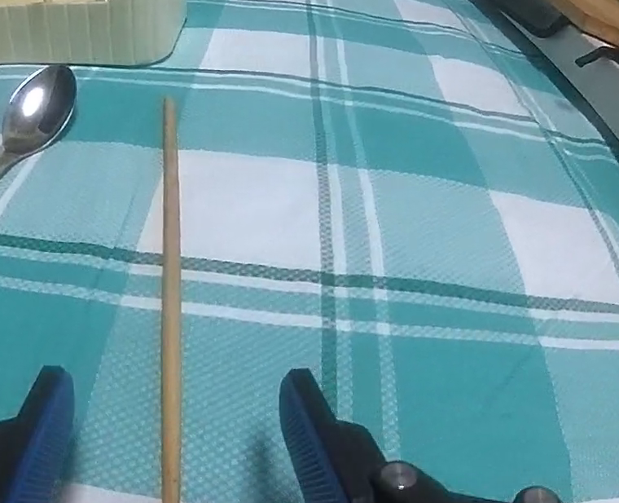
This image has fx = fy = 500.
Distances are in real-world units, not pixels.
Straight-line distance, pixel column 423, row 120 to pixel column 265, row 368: 20.9 cm.
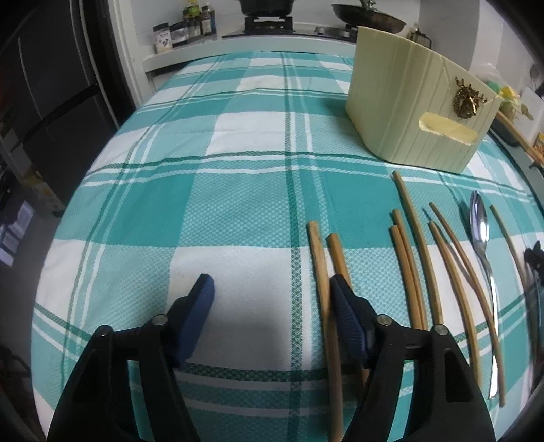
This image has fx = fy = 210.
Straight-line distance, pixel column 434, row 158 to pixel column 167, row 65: 69.6 cm.
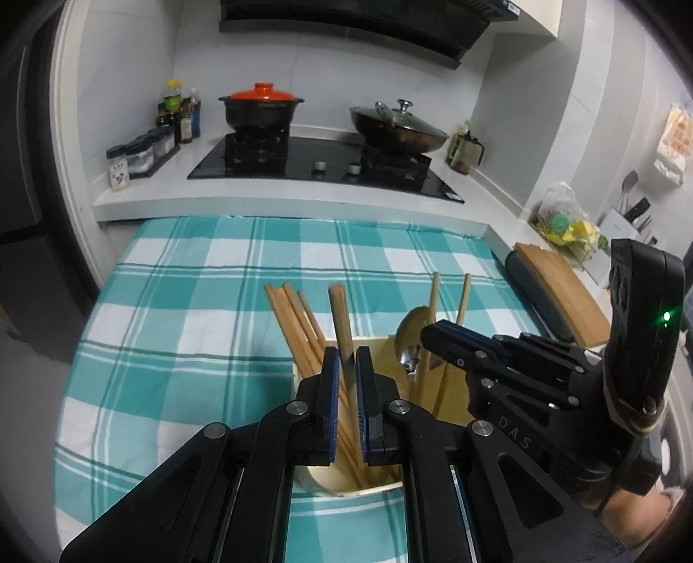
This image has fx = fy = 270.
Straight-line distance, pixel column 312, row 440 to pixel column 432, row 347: 11.2 cm.
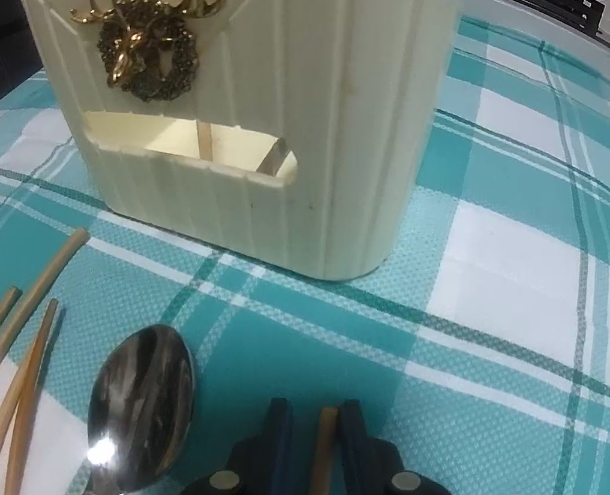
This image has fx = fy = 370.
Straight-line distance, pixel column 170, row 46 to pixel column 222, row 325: 10.0 cm.
